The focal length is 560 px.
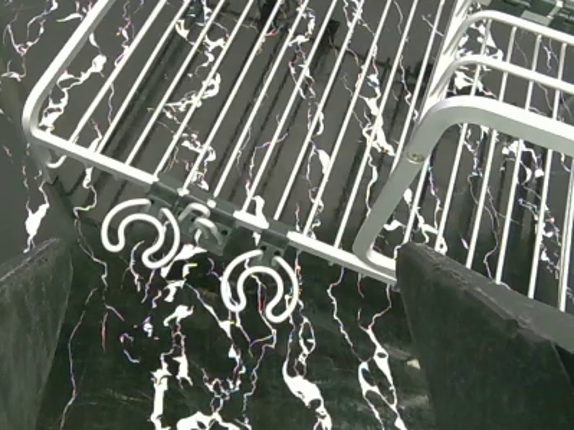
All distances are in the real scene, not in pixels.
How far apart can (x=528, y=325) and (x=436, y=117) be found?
15.6cm

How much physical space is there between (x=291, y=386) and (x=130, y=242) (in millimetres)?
162

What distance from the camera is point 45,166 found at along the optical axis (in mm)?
427

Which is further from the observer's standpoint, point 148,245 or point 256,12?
point 256,12

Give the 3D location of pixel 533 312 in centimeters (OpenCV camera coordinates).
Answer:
(4.2, 1.7, 10.0)

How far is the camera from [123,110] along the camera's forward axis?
464mm

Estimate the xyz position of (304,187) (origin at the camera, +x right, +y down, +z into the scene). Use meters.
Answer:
(0.014, -0.023, 0.475)

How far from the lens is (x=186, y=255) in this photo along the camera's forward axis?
1.419ft

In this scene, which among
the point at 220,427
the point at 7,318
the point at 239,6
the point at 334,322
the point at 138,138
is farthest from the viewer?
the point at 239,6

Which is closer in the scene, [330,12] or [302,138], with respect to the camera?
[302,138]

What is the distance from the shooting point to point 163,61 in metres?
0.510

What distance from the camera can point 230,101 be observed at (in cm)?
49.9

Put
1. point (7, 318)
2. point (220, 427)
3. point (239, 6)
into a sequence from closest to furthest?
point (7, 318) → point (220, 427) → point (239, 6)

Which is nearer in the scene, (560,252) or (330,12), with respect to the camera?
(560,252)

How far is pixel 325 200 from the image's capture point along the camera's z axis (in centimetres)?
47.3

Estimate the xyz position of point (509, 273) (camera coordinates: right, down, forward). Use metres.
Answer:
(0.178, 0.047, 0.465)

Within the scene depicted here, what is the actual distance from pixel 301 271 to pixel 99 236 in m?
0.159

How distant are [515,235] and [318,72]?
0.226 meters

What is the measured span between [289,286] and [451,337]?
0.317m

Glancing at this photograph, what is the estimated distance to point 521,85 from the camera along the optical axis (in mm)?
557

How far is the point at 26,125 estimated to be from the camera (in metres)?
0.369

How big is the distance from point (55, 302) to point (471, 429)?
96 millimetres

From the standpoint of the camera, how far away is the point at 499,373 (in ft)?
0.323
